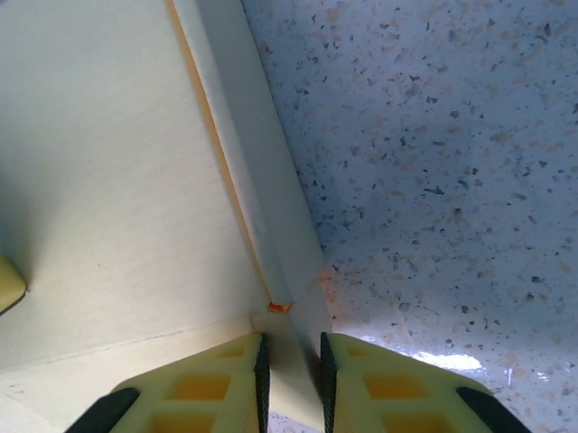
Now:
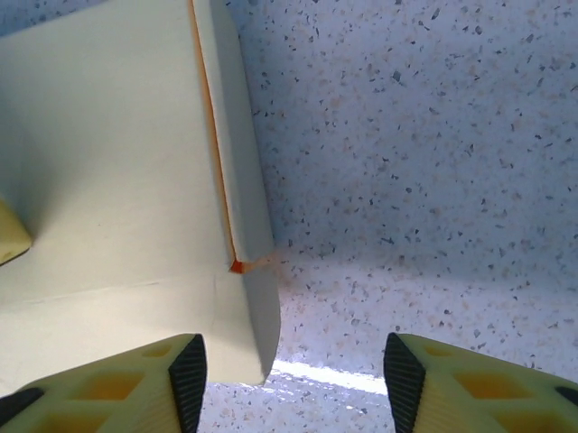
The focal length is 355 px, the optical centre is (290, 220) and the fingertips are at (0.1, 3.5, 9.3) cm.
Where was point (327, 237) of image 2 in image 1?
[350, 200]
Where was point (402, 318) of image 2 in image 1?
[469, 295]
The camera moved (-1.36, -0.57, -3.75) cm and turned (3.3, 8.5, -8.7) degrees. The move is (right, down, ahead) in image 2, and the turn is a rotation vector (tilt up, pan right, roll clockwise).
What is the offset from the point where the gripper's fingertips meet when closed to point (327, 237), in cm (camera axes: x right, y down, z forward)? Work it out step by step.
Same point in image 1: (350, 200)
Lens distortion: small
With the camera's turn undone = (350, 200) rotated by (-3.3, -8.5, 8.7) degrees = (298, 226)
Disparity in x = 298 - 327 = -29 px
Pixels from centre = 298 - 290 = 8 px
Depth = (focal length · move right - pixels from centre · move ahead) / disparity = (355 · (-1.36) - 8 · (-3.75)) / (-29) = (-482.8 - (-30)) / (-29) = -452.8 / (-29) = 15.6 cm
Right of the camera = (x - centre x) · depth / focal length = (327 - 290) · 15.6 / 355 = 1.6 cm
Down from the camera = (y - centre y) · depth / focal length = (237 - 220) · 15.6 / 355 = 0.7 cm
From the fingertips = (right, down, depth) - fingertips = (1.6, 0.7, 15.6) - (0.1, 3.5, 9.3) = (1.5, -2.8, 6.3) cm
Between the fingers? no
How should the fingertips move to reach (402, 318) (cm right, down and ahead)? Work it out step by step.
Same point in image 1: (469, 295)
Lens distortion: small
With the camera's turn undone = (469, 295) rotated by (-3.3, -8.5, 8.7) degrees = (395, 333)
Disparity in y = 333 - 318 = 15 px
Pixels from centre = 333 - 220 = 113 px
Depth = (focal length · move down - pixels from centre · move ahead) / disparity = (355 · (-0.57) - 113 · (-3.75)) / 15 = (-202.35 - (-423.75)) / 15 = 221.4 / 15 = 14.8 cm
Right of the camera = (x - centre x) · depth / focal length = (402 - 290) · 14.8 / 355 = 4.7 cm
Down from the camera = (y - centre y) · depth / focal length = (318 - 220) · 14.8 / 355 = 4.1 cm
From the fingertips = (right, down, depth) - fingertips = (4.7, 4.1, 14.8) - (0.1, 3.5, 9.3) = (4.6, 0.6, 5.5) cm
Between the fingers? no
